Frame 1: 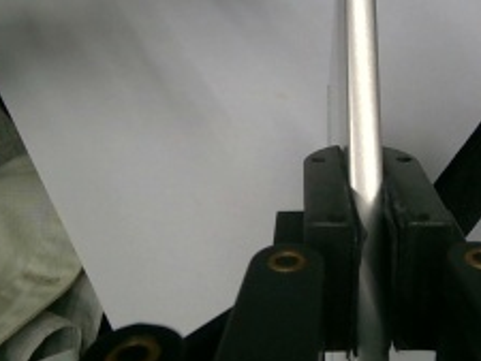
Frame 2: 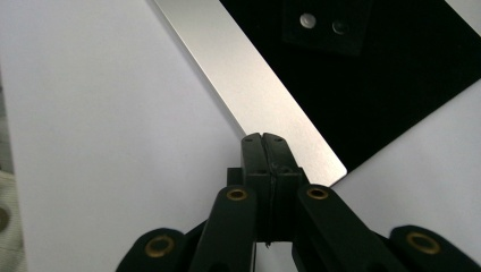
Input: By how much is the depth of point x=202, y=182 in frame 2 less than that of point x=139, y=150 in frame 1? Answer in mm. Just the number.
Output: 210
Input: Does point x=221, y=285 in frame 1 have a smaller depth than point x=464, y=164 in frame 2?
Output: no
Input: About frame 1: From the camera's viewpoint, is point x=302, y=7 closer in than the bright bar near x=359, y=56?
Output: no
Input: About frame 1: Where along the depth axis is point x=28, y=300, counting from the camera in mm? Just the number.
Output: 354
